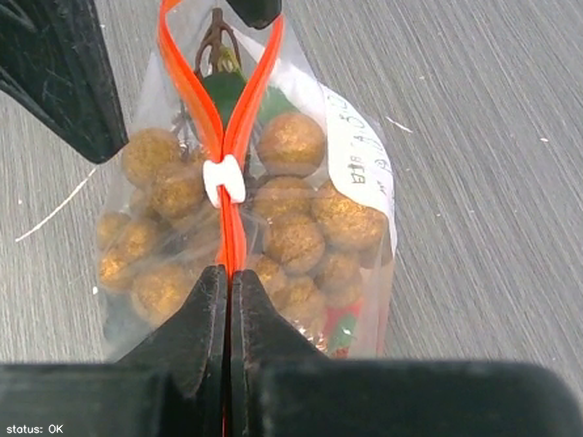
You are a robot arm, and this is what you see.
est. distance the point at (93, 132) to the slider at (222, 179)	46 millimetres
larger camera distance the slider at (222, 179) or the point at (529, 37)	the point at (529, 37)
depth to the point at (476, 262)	396 millimetres
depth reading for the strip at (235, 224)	151 millimetres
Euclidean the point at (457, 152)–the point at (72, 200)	307 millimetres
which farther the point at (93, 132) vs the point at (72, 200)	the point at (72, 200)
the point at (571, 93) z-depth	475 millimetres
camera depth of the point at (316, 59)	451 millimetres
